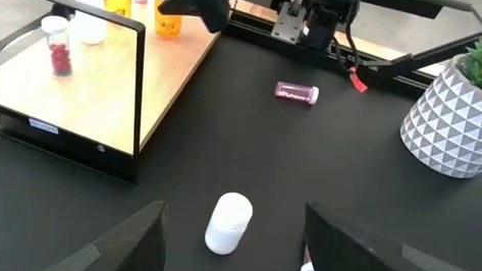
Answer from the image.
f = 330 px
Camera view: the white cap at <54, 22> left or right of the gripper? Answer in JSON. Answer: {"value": "left"}
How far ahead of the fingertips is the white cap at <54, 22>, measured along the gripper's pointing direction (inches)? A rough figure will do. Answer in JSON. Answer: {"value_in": 11}
